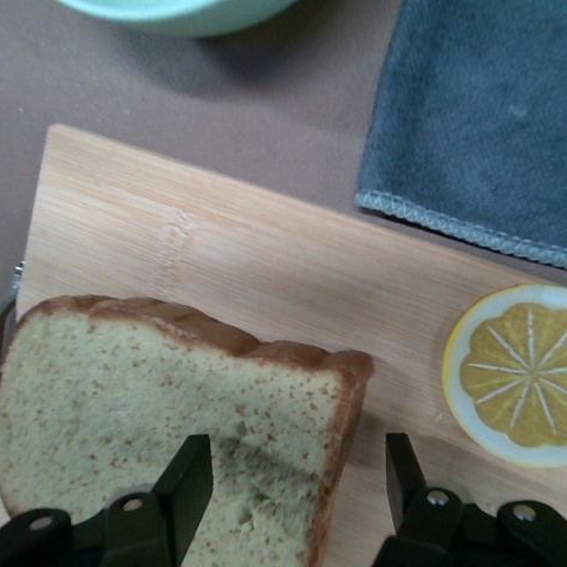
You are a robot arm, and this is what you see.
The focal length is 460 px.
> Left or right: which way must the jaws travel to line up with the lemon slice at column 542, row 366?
Right
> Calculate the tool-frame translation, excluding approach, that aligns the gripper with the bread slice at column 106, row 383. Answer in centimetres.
7.2 cm left and 2.2 cm up
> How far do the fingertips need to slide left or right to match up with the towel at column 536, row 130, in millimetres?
78 mm right
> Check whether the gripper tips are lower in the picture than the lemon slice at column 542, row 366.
Yes
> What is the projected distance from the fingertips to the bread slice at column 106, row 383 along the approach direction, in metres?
About 0.009 m
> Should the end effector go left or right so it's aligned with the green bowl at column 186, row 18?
Left
